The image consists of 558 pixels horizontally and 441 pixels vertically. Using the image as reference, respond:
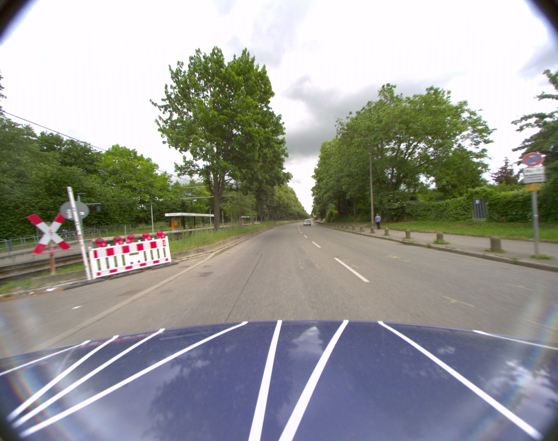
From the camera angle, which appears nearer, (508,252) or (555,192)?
(508,252)

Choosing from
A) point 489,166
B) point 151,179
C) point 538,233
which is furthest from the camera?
point 151,179

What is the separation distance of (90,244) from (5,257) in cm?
498

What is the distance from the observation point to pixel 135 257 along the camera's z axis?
7.20m

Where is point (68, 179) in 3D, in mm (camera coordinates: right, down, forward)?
(-21208, -4285, 19636)

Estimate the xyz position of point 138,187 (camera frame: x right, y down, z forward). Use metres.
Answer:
(-25.29, -6.38, 35.10)

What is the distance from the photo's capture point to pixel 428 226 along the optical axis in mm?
18652

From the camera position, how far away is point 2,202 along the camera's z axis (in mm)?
16616

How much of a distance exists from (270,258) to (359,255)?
3.93 metres

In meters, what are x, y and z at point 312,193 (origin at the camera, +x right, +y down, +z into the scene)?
(7.64, -6.76, 45.53)

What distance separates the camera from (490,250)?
8.17 meters

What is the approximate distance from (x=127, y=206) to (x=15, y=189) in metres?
10.1

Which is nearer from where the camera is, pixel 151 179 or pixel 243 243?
pixel 243 243

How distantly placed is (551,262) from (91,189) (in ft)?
109

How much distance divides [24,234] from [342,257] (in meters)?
26.9

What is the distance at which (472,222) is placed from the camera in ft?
53.9

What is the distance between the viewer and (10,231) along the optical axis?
1658 cm

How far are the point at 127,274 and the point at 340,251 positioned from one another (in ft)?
28.6

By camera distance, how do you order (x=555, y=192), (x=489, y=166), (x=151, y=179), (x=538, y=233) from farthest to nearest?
(x=151, y=179) → (x=489, y=166) → (x=555, y=192) → (x=538, y=233)

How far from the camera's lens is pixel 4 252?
14.0 m

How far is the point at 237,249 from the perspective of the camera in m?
11.5

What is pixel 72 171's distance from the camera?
63.2 feet

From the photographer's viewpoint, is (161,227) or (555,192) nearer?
(555,192)
